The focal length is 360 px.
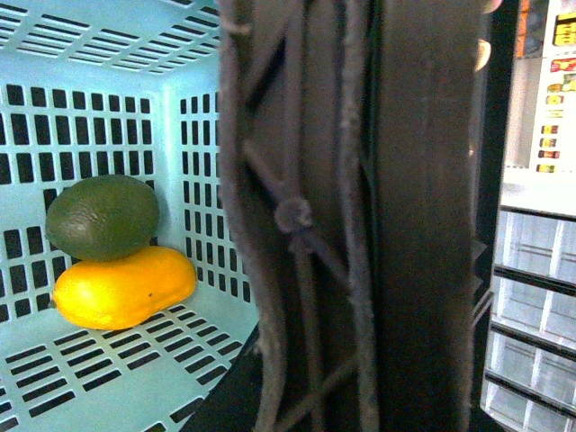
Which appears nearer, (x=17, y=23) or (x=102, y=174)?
(x=17, y=23)

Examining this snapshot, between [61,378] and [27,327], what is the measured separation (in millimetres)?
61

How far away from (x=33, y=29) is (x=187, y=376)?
237 millimetres

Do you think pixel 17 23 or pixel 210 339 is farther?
pixel 210 339

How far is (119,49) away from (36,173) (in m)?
0.111

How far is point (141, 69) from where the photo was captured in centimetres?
27.1

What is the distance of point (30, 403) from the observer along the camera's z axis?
0.718 ft

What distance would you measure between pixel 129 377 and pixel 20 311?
114 millimetres

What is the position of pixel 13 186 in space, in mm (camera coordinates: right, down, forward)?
(-196, -24, 255)

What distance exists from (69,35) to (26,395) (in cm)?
22.6

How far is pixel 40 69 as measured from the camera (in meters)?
0.248

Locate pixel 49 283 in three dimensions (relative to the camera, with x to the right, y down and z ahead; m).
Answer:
(-0.191, 0.051, 0.286)

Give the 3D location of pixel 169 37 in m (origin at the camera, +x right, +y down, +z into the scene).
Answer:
(-0.073, -0.113, 0.220)

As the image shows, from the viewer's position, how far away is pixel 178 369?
0.253m

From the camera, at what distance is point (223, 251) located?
11.80 inches

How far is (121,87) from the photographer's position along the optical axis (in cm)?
29.0

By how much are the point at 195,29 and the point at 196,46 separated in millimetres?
25

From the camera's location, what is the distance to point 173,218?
1.074 feet

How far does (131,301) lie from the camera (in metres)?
0.278

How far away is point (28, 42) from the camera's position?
0.735 feet
